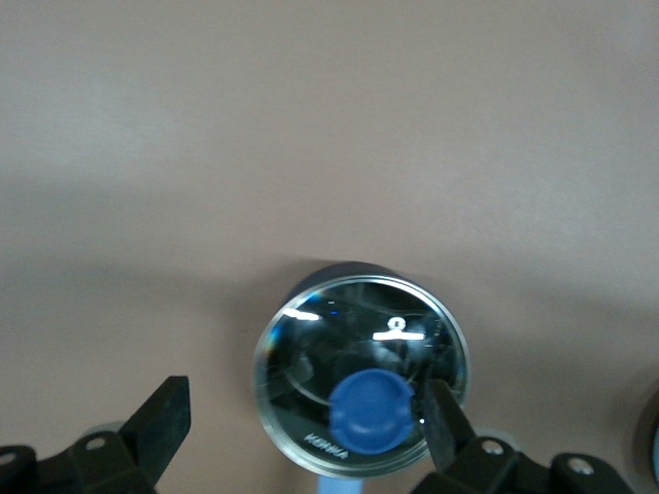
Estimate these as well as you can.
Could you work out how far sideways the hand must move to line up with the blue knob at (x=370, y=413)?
3.6 centimeters right
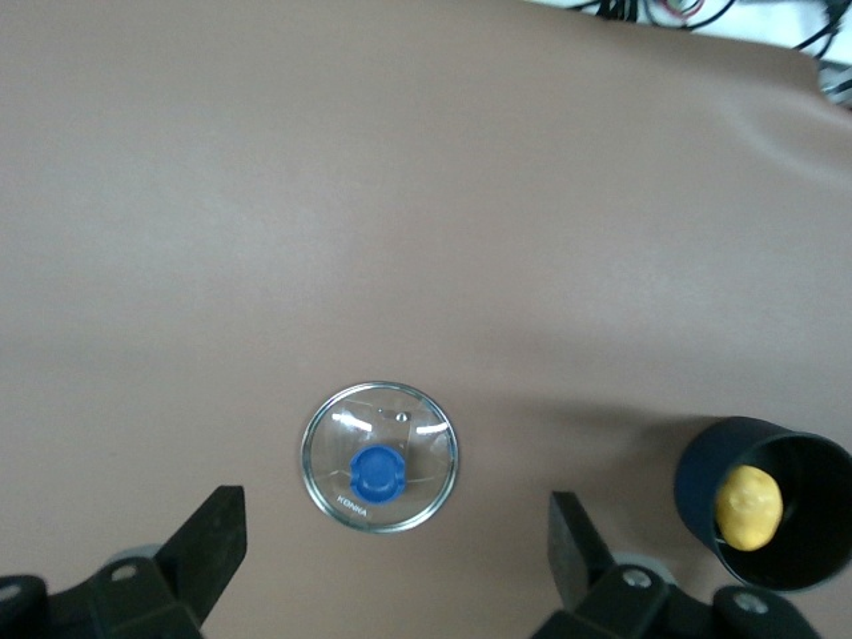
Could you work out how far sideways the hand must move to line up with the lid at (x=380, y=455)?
4.1 centimeters left
